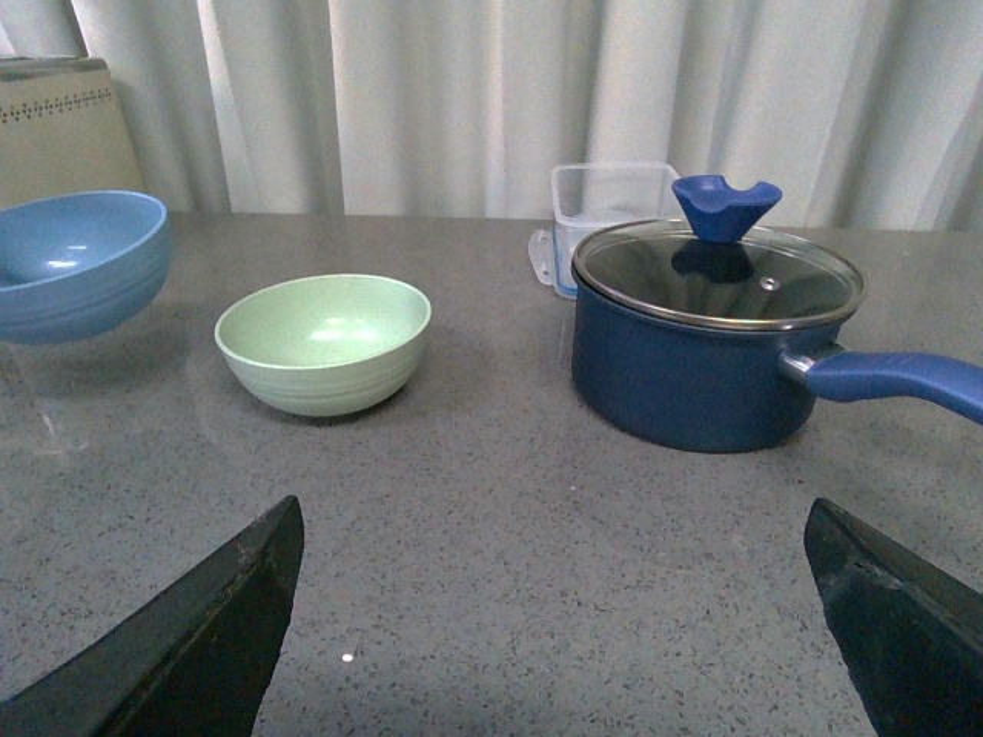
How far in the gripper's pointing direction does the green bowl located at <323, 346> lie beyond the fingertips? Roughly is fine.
approx. 32 cm
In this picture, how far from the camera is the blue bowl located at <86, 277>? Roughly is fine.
approx. 35 cm
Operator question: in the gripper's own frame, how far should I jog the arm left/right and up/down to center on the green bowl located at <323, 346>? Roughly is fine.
left by 13 cm; down by 14 cm
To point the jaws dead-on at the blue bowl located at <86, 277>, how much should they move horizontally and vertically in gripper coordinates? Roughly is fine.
left by 24 cm; down by 6 cm
